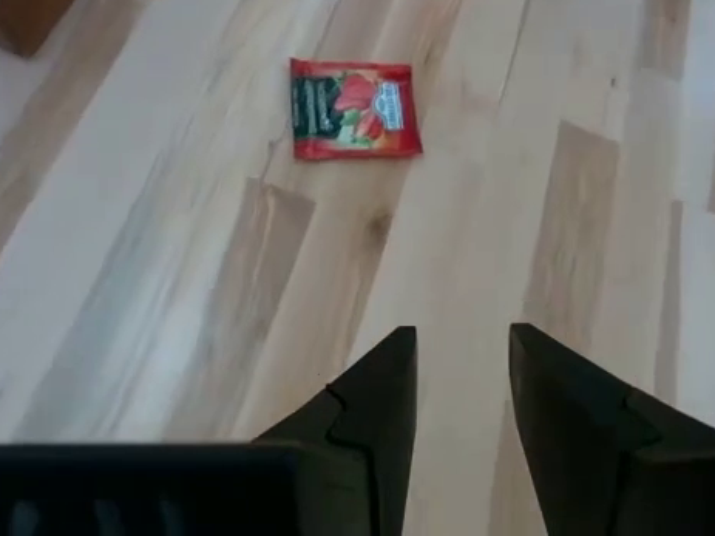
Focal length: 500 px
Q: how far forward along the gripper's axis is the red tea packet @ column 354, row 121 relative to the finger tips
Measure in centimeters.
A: Still 21.3 cm.
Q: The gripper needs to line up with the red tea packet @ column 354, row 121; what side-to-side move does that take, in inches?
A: From here, 2.0 in left.
